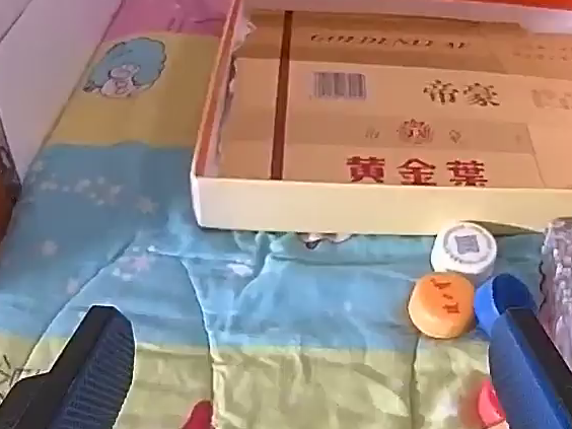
**Question:** Determine whether the orange lid located at column 442, row 300 is wider than 1 cm.
**Answer:** yes

**Question:** So how far away from us is the orange lid located at column 442, row 300 in this picture in cm? Round it.
**Answer:** 26 cm

